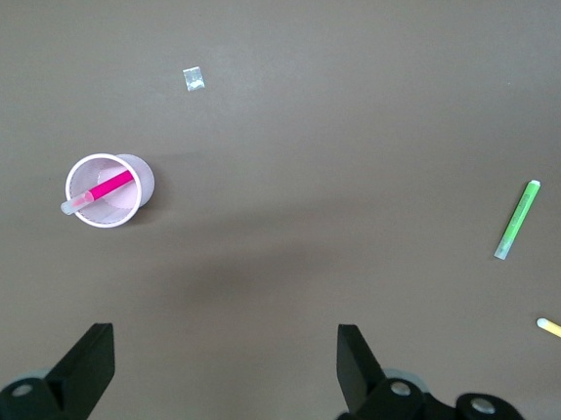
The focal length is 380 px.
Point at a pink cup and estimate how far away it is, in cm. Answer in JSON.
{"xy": [139, 196], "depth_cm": 46.7}
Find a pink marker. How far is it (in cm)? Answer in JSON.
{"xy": [103, 190], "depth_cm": 46.9}
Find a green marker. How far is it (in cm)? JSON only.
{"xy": [517, 220], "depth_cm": 58.3}
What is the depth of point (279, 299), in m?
0.591
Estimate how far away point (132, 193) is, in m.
0.544
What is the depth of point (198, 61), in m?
0.528
